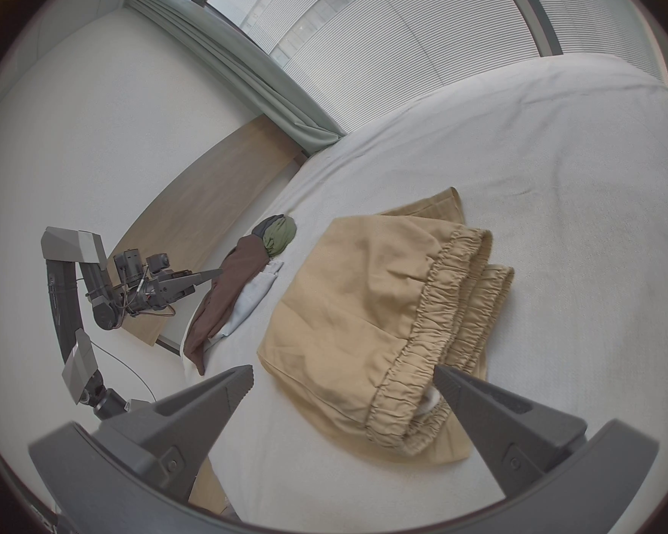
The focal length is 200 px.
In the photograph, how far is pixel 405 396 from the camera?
0.095 meters

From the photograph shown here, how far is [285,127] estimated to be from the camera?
42.76 inches

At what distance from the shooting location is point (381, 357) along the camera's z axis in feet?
0.413

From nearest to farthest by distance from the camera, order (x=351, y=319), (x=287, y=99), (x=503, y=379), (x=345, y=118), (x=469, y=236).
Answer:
(x=503, y=379)
(x=469, y=236)
(x=351, y=319)
(x=287, y=99)
(x=345, y=118)

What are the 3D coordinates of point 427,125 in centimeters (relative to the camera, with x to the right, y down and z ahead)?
(24.3, -37.6, 42.0)

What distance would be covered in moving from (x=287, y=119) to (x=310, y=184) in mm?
738

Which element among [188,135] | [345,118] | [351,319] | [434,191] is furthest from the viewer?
[345,118]

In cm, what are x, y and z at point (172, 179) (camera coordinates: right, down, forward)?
(-83.2, -45.1, 79.4)

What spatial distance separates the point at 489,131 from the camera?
0.780 feet

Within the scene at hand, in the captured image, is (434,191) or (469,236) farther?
(434,191)

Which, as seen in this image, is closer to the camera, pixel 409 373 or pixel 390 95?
pixel 409 373

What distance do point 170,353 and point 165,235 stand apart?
544 mm

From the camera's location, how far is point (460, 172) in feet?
0.753

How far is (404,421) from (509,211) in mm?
204

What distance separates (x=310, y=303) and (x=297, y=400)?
105 millimetres

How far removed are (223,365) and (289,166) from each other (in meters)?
1.307

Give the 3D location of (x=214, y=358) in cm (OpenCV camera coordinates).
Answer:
(-28.2, 21.2, 39.4)

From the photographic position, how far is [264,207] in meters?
1.141

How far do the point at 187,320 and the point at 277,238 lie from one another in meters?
0.719

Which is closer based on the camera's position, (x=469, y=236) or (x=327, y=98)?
(x=469, y=236)

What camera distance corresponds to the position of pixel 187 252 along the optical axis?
812mm

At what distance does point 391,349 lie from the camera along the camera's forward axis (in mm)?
128

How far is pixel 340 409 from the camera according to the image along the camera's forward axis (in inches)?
4.32
